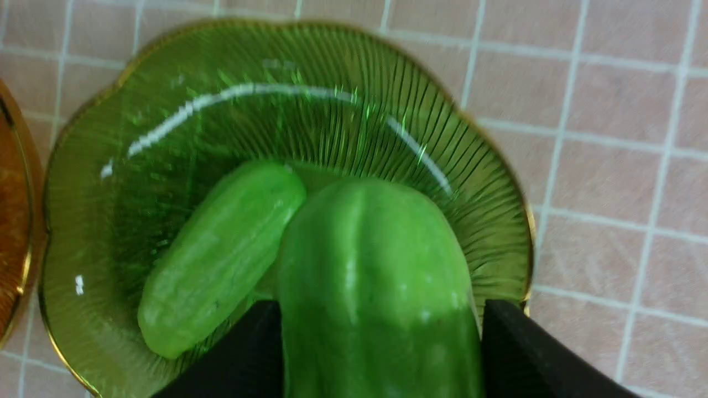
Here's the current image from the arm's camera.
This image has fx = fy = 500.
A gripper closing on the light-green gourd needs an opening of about 4.9 centimeters.
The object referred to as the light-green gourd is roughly 11.5 centimeters long.
